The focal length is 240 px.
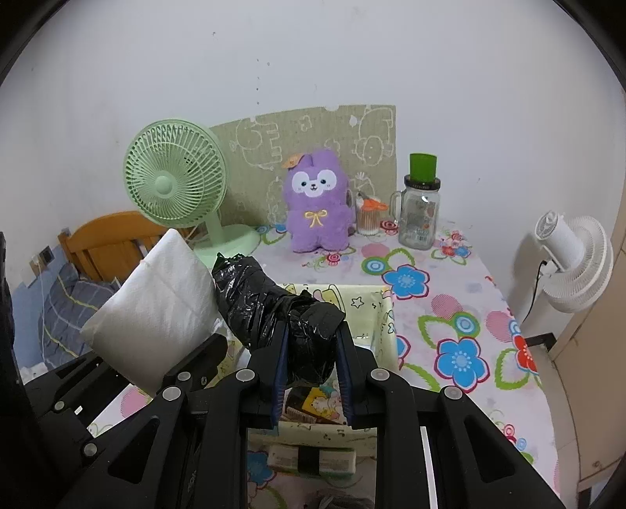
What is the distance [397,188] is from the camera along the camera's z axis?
0.527 m

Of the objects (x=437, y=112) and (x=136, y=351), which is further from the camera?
(x=437, y=112)

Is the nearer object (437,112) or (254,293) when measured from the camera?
(254,293)

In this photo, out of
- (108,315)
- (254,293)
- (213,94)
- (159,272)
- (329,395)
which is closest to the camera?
(108,315)

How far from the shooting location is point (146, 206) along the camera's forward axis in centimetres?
36.9

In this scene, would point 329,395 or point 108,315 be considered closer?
point 108,315

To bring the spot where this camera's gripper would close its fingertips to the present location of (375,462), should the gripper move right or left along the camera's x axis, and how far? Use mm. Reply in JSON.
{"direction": "right", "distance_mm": 63}

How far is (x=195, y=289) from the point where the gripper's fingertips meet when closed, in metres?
0.074

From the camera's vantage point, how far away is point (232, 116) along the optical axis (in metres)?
0.462

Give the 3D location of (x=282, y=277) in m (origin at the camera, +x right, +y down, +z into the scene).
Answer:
(-0.053, 0.016, 0.438)

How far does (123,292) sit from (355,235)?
482 mm

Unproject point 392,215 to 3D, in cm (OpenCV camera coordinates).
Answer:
(19.9, -13.0, 55.7)

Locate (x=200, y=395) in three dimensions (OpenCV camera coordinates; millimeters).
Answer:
(-40, 46, 71)

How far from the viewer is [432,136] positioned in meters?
0.437

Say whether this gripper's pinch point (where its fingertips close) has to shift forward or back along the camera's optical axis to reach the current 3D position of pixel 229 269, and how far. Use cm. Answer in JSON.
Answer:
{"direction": "forward", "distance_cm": 2.4}

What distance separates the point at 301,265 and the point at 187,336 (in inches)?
13.63

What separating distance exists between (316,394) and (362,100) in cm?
53.4

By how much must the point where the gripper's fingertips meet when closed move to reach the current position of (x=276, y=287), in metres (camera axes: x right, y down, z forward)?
(-0.023, -0.024, 0.020)

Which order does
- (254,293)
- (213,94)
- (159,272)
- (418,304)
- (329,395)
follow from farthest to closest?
1. (213,94)
2. (418,304)
3. (329,395)
4. (254,293)
5. (159,272)

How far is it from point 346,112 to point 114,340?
1.779 feet

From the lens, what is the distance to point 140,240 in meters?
0.693

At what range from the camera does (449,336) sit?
0.921ft

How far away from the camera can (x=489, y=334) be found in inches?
10.49

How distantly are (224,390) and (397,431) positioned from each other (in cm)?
5.5

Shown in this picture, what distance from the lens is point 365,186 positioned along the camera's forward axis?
0.537 metres

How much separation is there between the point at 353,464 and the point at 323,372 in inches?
4.37

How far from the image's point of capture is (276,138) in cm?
49.1
